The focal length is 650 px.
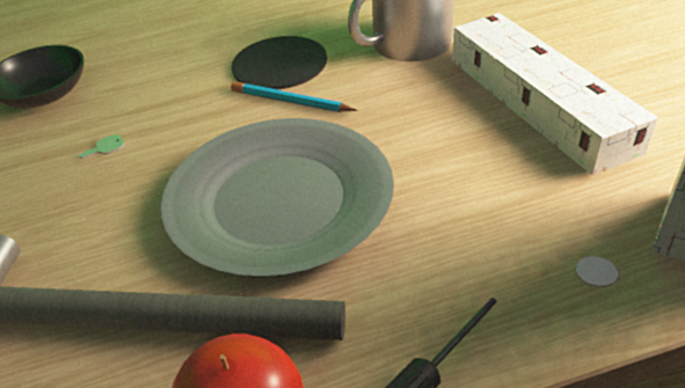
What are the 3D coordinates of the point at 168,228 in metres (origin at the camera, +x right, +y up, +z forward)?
(-0.130, -0.026, 0.478)

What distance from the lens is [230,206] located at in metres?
0.508

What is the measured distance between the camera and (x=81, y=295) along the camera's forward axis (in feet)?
1.379

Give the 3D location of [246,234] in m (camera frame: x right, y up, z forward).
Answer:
(-0.073, -0.031, 0.484)

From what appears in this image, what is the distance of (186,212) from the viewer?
0.495 m

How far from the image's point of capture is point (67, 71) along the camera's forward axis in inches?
26.72

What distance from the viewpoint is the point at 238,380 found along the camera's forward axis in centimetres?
31.8

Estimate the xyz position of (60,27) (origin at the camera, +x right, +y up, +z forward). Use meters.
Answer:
(-0.344, 0.204, 0.776)

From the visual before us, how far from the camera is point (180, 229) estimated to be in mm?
478

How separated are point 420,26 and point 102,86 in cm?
32.9

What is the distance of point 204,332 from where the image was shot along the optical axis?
0.423 meters

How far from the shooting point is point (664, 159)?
20.53 inches

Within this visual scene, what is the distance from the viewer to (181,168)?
53.1 centimetres
